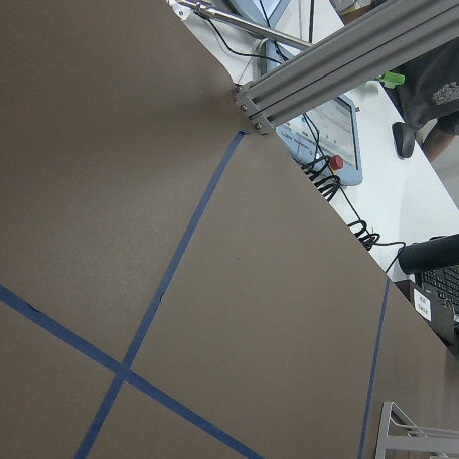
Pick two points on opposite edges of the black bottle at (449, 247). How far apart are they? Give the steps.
Physical span: about 6.6 cm
Edge pixels: (447, 236), (453, 264)
Span in the image = sqrt((453 - 447)^2 + (264 - 236)^2) = 29 px
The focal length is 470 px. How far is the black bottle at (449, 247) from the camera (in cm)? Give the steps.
Depth = focal length * physical span / span in the image = 470 * 6.6 / 29 = 107.0 cm
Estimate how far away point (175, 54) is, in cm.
55.5
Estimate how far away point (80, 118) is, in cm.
43.9
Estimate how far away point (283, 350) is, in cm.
58.0
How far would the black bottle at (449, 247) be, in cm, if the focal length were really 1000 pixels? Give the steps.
Depth = focal length * physical span / span in the image = 1000 * 6.6 / 29 = 227.6 cm
